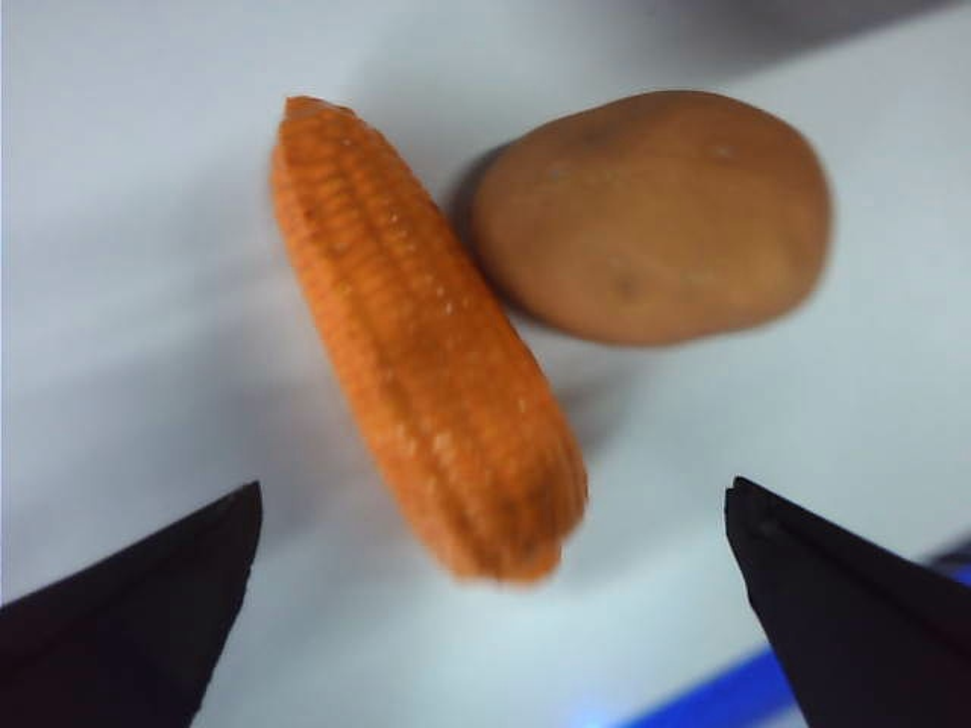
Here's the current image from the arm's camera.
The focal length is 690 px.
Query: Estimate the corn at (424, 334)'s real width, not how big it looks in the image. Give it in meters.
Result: Around 0.042 meters.
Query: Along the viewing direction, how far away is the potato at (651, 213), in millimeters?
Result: Around 155 millimeters.
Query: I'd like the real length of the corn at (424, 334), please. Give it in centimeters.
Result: Around 13.3 centimeters.
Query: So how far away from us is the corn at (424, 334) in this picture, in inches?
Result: Around 6.1 inches.
